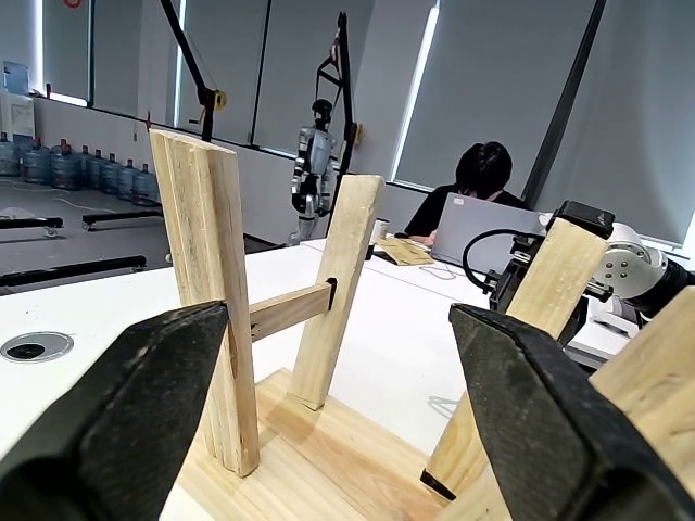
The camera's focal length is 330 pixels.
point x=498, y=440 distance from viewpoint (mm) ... 70
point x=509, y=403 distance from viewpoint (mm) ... 66
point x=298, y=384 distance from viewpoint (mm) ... 325
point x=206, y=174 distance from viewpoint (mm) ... 143
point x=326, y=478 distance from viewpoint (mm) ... 249
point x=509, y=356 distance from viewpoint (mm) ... 67
